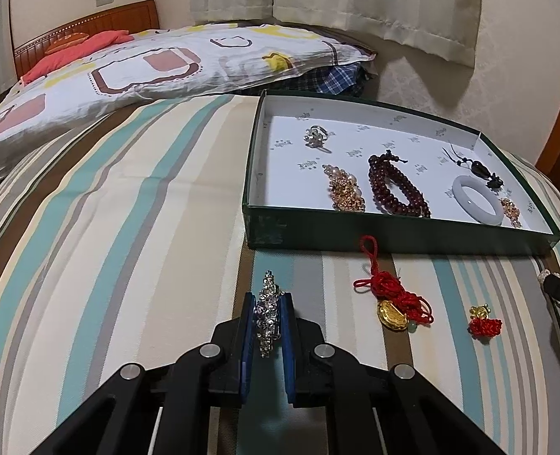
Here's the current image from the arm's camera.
If you stretched a string from point 289,84 straight to the patterned quilt near 122,76, how long would it be? A rough figure will do.
0.45m.
Is the patterned quilt near 122,76 farther from the camera than the green box near 394,238? (Y/N)
Y.
Is point 289,84 in front of point 483,185, as seen from the camera? (Y/N)
N.
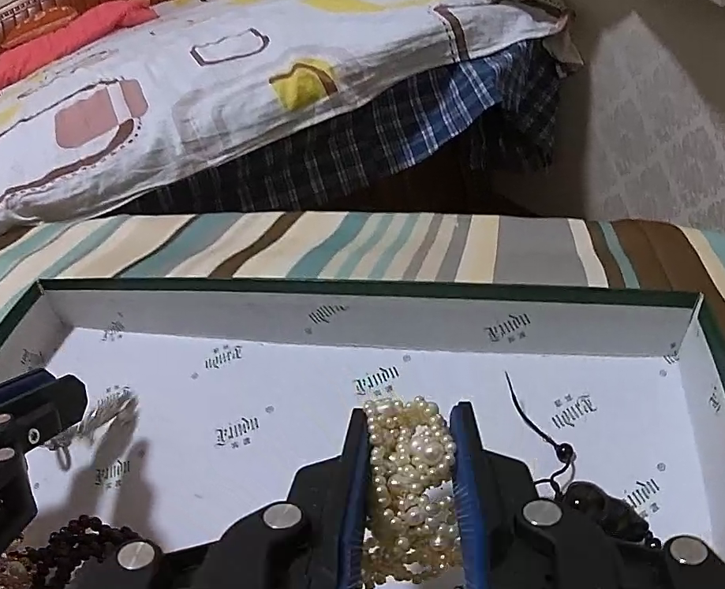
If you stretched a string from point 425,318 straight to point 495,328, how long would it be? A rough figure will do.
0.03m.
Is point 625,145 farther from the camera than point 353,288? (Y/N)
Y.
Is point 573,247 in front of point 501,508, as seen from the camera? (Y/N)
N.
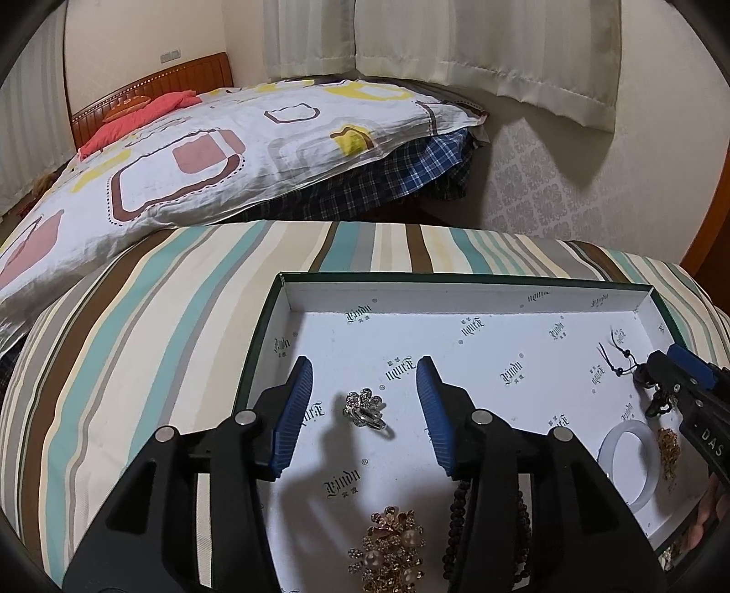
If you stretched a string from the shallow white-lined box near 456,292 straight to the bed near 205,151, how long would it be? A rough figure will do.
0.49m.
Is point 263,504 farther from the camera than the shallow white-lined box near 456,292? (Y/N)
N.
Is point 524,403 in front of the bed near 205,151, as seen from the camera? (Y/N)
Y.
